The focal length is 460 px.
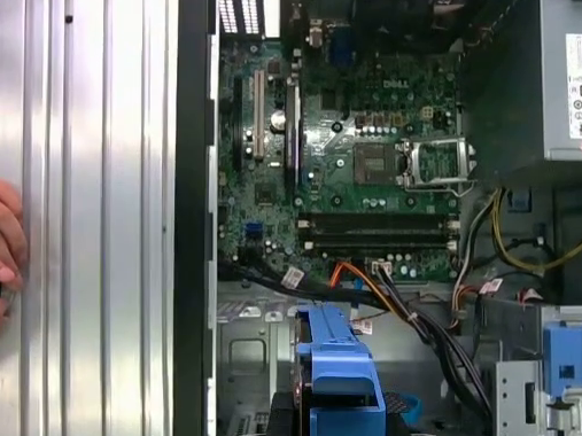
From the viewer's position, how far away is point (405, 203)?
46.0 cm

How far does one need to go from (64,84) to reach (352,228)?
0.333m

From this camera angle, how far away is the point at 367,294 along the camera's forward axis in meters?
0.404

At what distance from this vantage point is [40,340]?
0.457 m

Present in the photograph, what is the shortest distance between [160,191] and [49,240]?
4.78 inches

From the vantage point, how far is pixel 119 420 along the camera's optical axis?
1.480ft

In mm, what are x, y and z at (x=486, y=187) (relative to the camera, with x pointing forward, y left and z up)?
(454, -197, 31)

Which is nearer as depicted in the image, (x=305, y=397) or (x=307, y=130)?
(x=305, y=397)

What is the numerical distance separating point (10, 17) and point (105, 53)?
10.4 cm

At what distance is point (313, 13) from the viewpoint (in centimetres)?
41.8

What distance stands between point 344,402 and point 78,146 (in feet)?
1.444

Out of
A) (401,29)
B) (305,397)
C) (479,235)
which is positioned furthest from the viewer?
(479,235)

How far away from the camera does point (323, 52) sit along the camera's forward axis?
470 mm

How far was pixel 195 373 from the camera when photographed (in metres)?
0.288

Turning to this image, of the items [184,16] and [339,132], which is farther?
[339,132]

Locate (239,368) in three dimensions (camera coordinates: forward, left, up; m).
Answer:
(0.454, 0.052, -0.152)

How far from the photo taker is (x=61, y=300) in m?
0.461

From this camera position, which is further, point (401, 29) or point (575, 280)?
point (575, 280)

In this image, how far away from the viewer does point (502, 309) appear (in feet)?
1.187

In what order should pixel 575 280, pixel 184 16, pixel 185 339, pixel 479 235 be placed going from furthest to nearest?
pixel 479 235 > pixel 575 280 > pixel 184 16 > pixel 185 339

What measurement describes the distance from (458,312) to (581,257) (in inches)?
4.92

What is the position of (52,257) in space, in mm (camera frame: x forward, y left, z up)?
(465, 242, -40)

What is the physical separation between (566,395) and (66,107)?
0.518 meters
